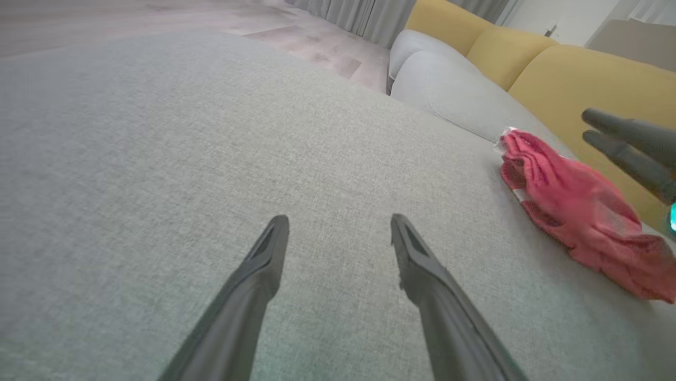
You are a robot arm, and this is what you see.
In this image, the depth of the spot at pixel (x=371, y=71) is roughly 2.069 metres.
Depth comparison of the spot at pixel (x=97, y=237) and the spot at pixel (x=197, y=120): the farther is the spot at pixel (x=197, y=120).
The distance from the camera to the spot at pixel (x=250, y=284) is 0.072 metres.
